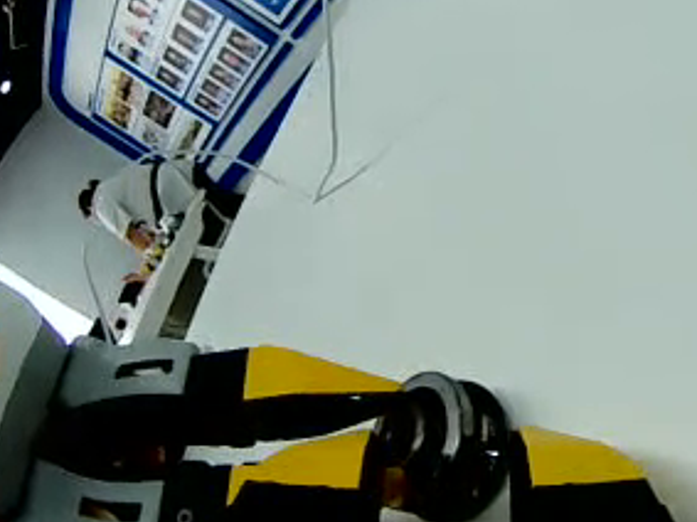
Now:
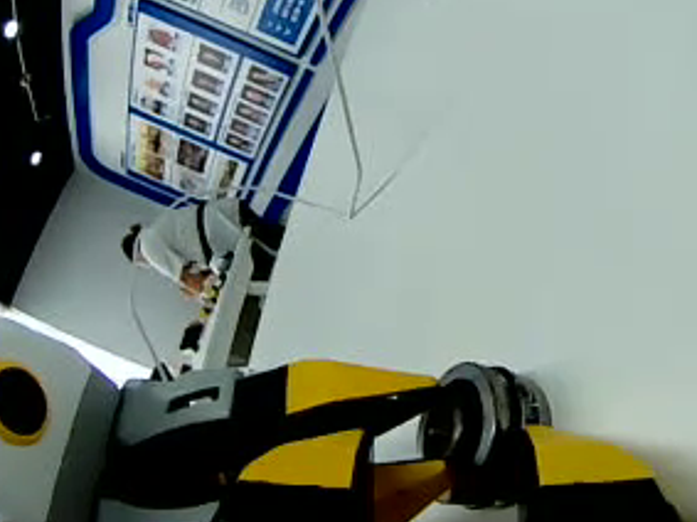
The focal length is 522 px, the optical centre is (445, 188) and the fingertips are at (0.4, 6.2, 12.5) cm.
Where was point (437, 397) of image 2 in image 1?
[397, 402]
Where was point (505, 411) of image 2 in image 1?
[470, 424]
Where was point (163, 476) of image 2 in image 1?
[105, 446]
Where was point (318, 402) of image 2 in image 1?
[279, 392]
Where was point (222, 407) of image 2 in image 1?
[175, 382]
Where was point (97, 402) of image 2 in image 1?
[43, 358]
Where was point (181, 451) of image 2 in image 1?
[126, 422]
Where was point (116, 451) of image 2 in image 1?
[57, 412]
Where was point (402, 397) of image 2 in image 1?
[364, 398]
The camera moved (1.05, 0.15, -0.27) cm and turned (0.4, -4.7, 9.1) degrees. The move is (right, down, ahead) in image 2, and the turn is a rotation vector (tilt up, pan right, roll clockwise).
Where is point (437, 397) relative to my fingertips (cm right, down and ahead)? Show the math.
Same point in image 1: (397, 402)
Lens distortion: small
Corrected for the turn = (397, 402) rotated by (-0.4, 4.7, -9.1) degrees = (474, 407)
Shift in x = 474 - 437 = 37 px
Pixels from centre = 474 - 445 = 29 px
Depth = (focal length * move right - pixels from centre * move ahead) / shift = (522 * 1.05 - 29 * (-0.27)) / 37 = (548.1 - (-7.83)) / 37 = 555.93 / 37 = 15.0 cm
Right of the camera ≈ -0.3 cm
Down from the camera ≈ 6.4 cm
Offset = (right, down, depth) - fingertips = (-0.3, 6.4, 15.0) - (0.4, 6.2, 12.5) = (-0.7, 0.2, 2.5) cm
If I closed now, would that point be between the fingertips? no
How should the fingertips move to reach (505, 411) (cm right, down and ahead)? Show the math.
Same point in image 1: (470, 424)
Lens distortion: large, but it has little effect on this depth
Corrected for the turn = (470, 424) rotated by (-0.4, 4.7, -9.1) degrees = (551, 420)
Shift in x = 551 - 505 = 46 px
Pixels from centre = 551 - 445 = 106 px
Depth = (focal length * move right - pixels from centre * move ahead) / shift = (522 * 1.05 - 106 * (-0.27)) / 46 = (548.1 - (-28.62)) / 46 = 576.72 / 46 = 12.5 cm
Right of the camera ≈ 1.5 cm
Down from the camera ≈ 5.7 cm
Offset = (right, down, depth) - fingertips = (1.5, 5.7, 12.5) - (0.4, 6.2, 12.5) = (1.1, -0.5, 0.0) cm
If I closed now, would that point be between the fingertips? yes
